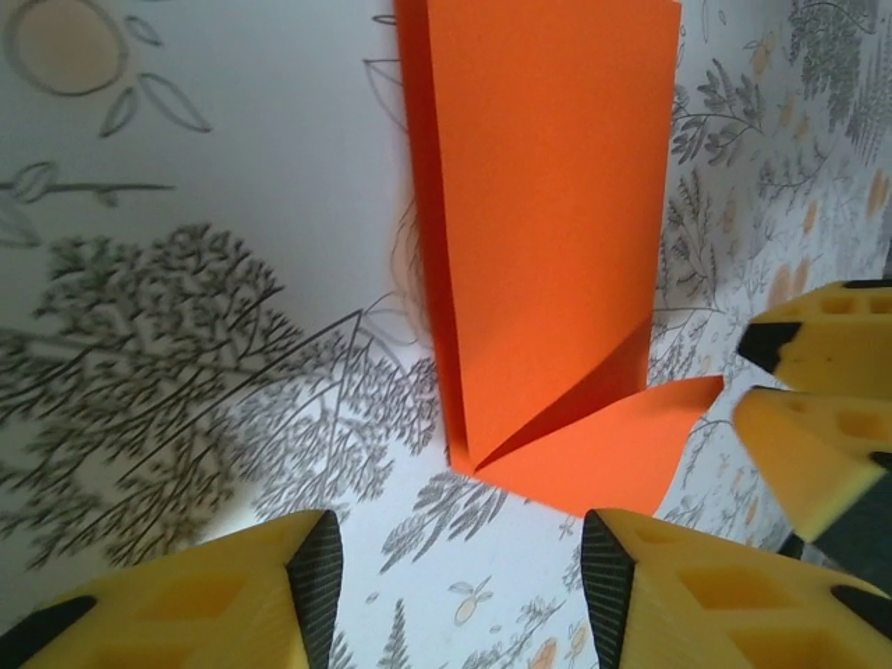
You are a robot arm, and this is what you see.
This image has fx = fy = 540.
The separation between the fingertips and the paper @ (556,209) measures 8 centimetres.
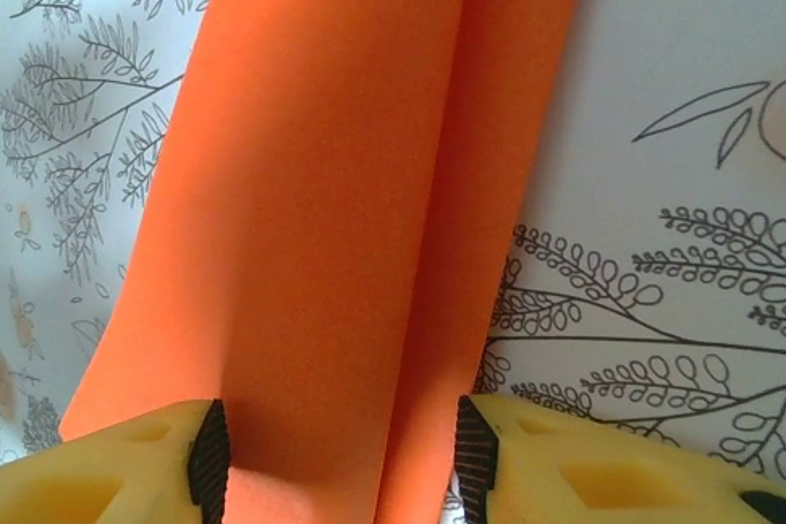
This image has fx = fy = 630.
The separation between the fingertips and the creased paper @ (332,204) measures 3 centimetres.
